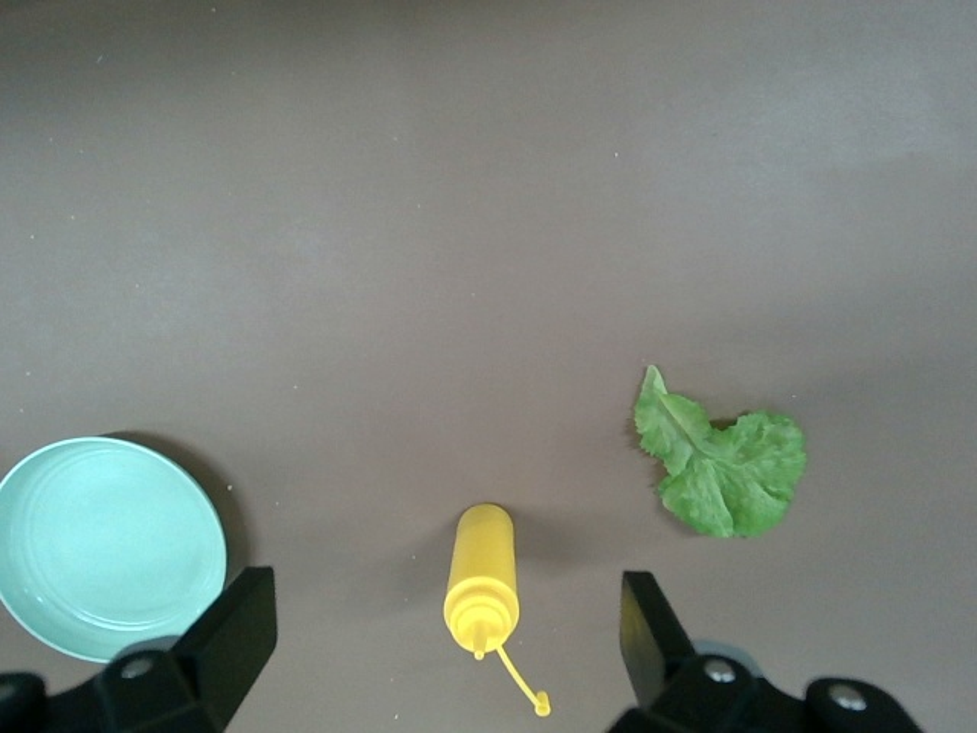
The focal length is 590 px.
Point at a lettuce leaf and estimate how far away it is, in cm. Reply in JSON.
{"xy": [730, 481], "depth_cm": 48.9}
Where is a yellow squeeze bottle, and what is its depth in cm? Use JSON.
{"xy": [480, 602], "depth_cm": 36.1}
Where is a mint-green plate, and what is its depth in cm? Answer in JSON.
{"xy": [113, 553], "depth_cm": 50.7}
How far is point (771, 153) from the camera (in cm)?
46.0
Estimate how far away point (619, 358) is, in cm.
48.5
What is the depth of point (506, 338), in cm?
48.2
